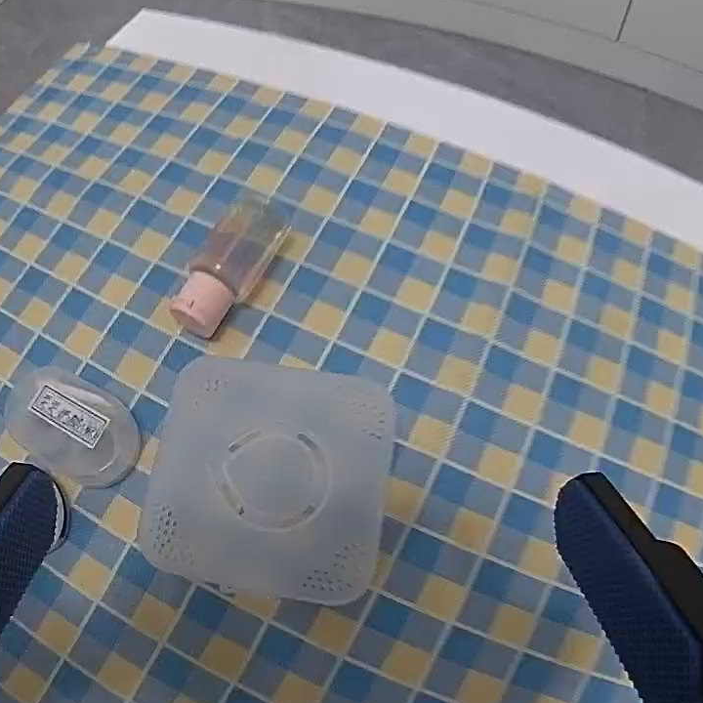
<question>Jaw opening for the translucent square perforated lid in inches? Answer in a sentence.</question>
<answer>Edge to edge, the translucent square perforated lid spans 3.1 in.</answer>
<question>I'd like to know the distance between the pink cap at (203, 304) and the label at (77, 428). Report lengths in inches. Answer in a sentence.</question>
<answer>The distance of the pink cap from the label is about 2.7 in.</answer>
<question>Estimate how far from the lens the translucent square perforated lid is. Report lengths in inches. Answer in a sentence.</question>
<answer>The photo places the translucent square perforated lid at a depth of 7.5 in.</answer>
